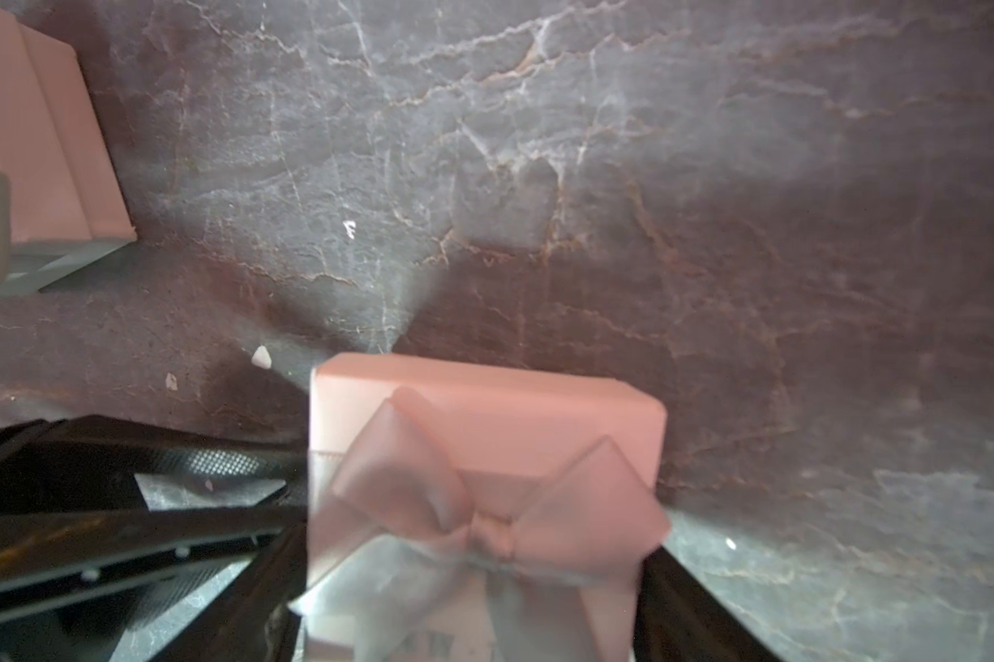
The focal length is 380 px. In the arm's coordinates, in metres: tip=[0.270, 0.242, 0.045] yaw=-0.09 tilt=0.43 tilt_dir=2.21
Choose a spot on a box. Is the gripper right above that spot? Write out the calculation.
Box: at (521, 422)
Spot straight below the gripper: (458, 549)
Error right in the image ≈ 0.016 m
Error up in the image ≈ 0.037 m
Image right, in the arm's axes = (cos(yaw), sin(yaw)) = (cos(-0.09), sin(-0.09)) = (0.996, -0.090)
Image up, in the arm's axes = (-sin(yaw), cos(yaw)) = (0.090, 0.996)
Move = error right × image right + error up × image up = 0.016 × (0.996, -0.090) + 0.037 × (0.090, 0.996) = (0.019, 0.035) m
New position = tip + move = (0.270, 0.242) + (0.019, 0.035) = (0.289, 0.277) m
Length of the move = √(0.019² + 0.035²) = 0.040 m
Lined up (within 0.02 m)? 0.040 ≥ 0.02, so no
